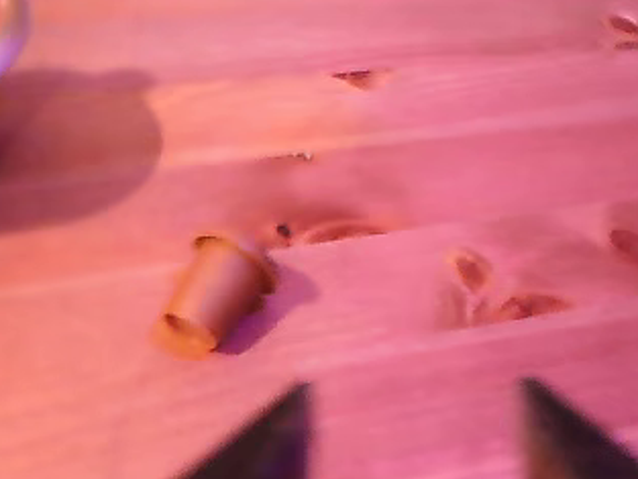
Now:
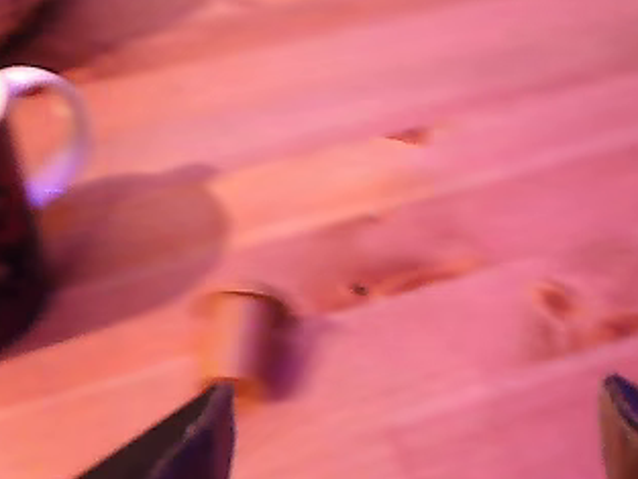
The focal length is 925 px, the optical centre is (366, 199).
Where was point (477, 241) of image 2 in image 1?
[406, 199]
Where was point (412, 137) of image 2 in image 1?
[359, 80]
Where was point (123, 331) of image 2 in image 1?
[42, 236]
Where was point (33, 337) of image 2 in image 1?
out of view
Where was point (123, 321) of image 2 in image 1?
[43, 226]
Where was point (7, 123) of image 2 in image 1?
out of view
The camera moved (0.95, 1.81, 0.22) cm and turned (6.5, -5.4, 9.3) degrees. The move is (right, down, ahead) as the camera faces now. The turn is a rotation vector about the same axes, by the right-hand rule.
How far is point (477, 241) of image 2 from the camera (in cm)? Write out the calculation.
Match in image 1: (406, 199)
Lens distortion: small
Without the rotation = (406, 199) rotated by (-6.5, 5.4, -9.3) degrees = (502, 291)
Disparity in y = 291 − 241 = 50 px
Pixels from centre = 291 − 199 = 92 px
Depth = (focal length × move down − pixels from centre × move ahead) / disparity = (925 × 1.81 − 92 × 0.22) / 50 = (1674.25 − 20.24) / 50 = 1654.01 / 50 = 33.1 cm
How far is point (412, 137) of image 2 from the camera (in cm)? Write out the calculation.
Match in image 1: (359, 80)
Lens distortion: small
Without the rotation = (359, 80) rotated by (-6.5, 5.4, -9.3) degrees = (435, 181)
Disparity in y = 181 − 137 = 44 px
Pixels from centre = 181 − 199 = -18 px
Depth = (focal length × move down − pixels from centre × move ahead) / disparity = (925 × 1.81 − (-18) × 0.22) / 44 = (1674.25 − (-3.96)) / 44 = 1678.21 / 44 = 38.1 cm
